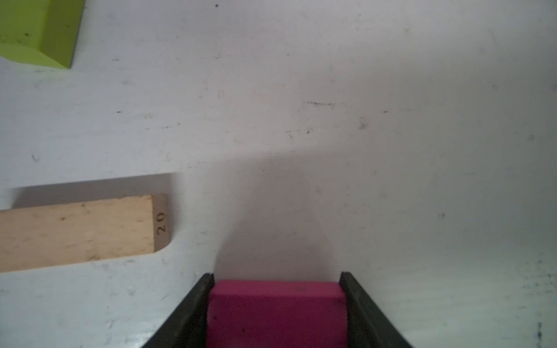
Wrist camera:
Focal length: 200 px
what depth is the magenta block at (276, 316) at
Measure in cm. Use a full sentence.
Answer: The range from the camera to the magenta block at (276, 316) is 8 cm.
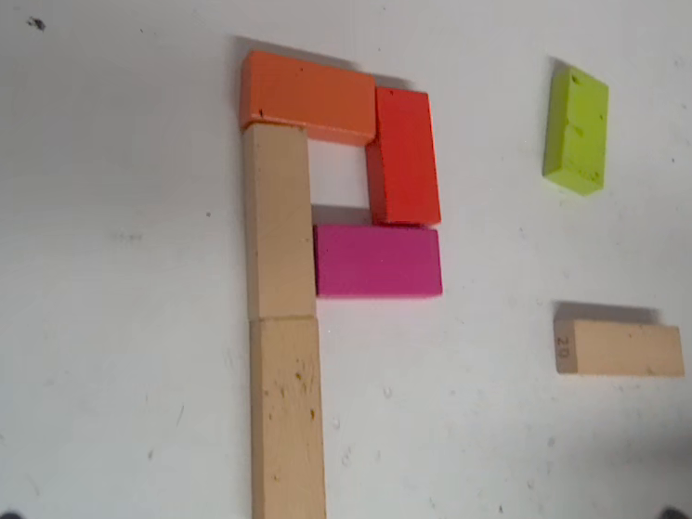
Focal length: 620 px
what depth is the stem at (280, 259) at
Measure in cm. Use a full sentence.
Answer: The range from the camera to the stem at (280, 259) is 25 cm.
